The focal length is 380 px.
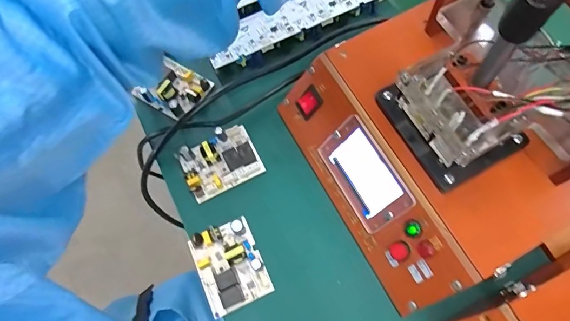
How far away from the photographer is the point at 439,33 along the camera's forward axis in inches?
14.76

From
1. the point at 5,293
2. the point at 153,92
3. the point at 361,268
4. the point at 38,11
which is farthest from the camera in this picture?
the point at 361,268

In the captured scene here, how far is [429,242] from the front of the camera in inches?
12.44

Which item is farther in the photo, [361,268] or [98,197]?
[98,197]

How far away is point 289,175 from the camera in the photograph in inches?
19.50

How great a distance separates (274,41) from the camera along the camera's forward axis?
0.447 meters

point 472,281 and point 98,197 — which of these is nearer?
point 472,281

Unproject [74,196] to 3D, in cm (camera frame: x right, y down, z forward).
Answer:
(-17.9, 3.1, 33.4)

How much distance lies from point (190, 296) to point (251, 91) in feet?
0.901

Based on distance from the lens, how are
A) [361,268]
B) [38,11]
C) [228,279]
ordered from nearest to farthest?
[38,11] < [228,279] < [361,268]

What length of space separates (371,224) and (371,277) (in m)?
0.190

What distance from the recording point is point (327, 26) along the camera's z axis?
457mm

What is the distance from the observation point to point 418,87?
307 millimetres

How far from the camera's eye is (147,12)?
25.1cm

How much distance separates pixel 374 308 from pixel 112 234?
90.9 centimetres

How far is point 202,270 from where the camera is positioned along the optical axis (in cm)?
37.9

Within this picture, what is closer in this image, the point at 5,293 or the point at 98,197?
the point at 5,293

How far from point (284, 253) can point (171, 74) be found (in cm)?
27.8

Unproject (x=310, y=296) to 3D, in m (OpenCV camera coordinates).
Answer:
(0.035, 0.188, 0.526)

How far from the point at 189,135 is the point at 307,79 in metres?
0.146

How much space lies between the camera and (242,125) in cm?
43.7

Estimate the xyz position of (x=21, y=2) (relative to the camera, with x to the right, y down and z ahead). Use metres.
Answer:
(-0.167, -0.100, 0.248)

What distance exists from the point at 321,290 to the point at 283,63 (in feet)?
1.015
